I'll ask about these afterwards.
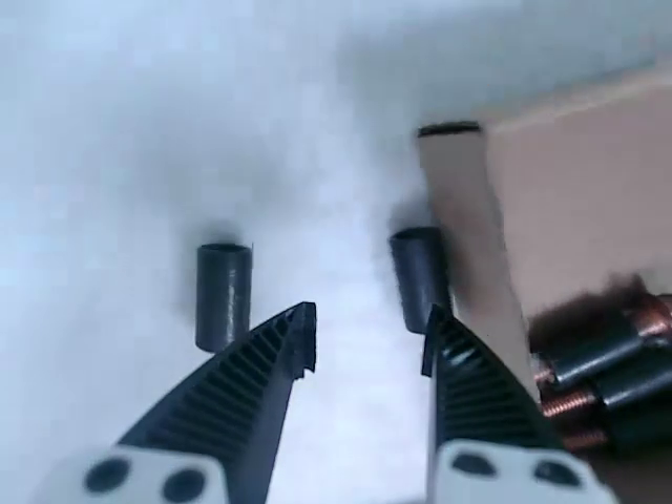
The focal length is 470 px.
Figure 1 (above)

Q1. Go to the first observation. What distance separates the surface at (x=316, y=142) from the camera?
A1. The distance from the camera to the surface at (x=316, y=142) is 16.0 centimetres.

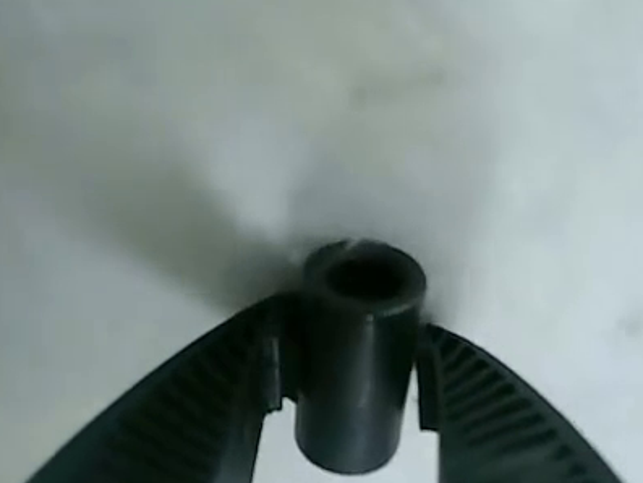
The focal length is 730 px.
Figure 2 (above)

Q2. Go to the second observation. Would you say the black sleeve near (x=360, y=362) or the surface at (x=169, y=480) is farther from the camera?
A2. Of the black sleeve near (x=360, y=362) and the surface at (x=169, y=480), the camera is farther from the black sleeve near (x=360, y=362).

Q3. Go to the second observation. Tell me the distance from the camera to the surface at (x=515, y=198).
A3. By my estimate, the surface at (x=515, y=198) is 13.1 centimetres from the camera.

